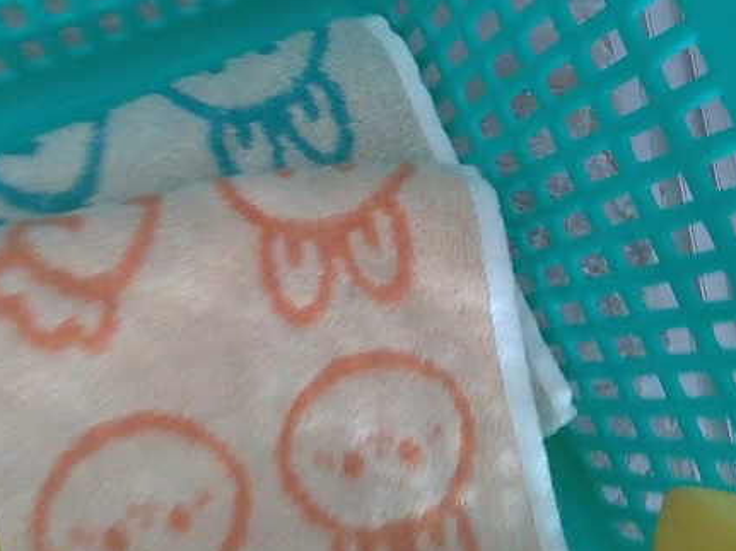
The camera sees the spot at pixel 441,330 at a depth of 16.3 cm.
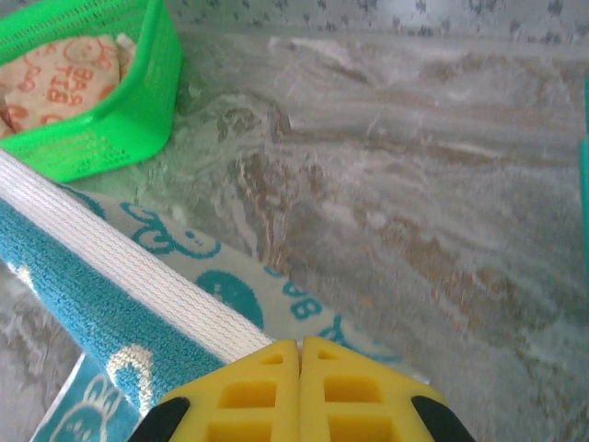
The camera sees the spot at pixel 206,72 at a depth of 44.9 cm.
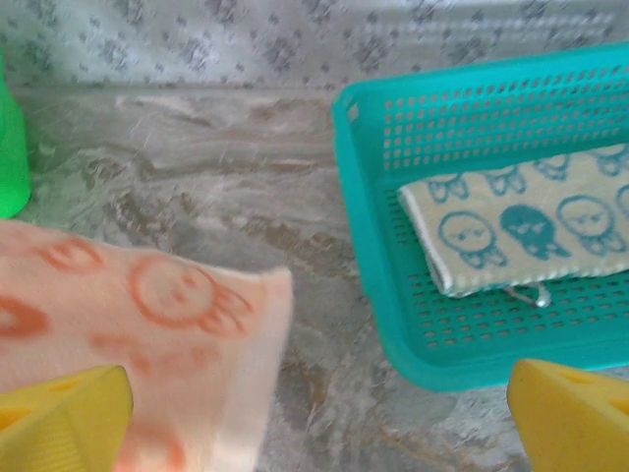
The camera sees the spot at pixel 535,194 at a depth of 36.1 cm.
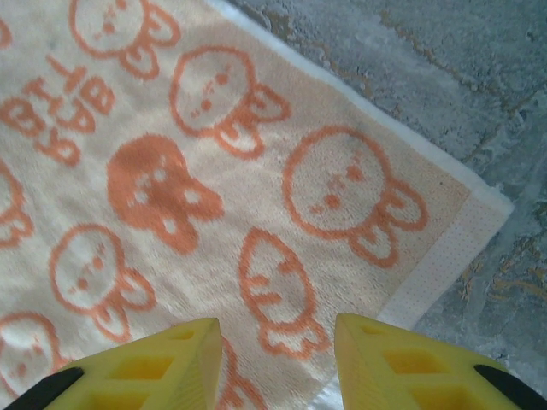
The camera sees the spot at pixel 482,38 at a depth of 14.5 cm.
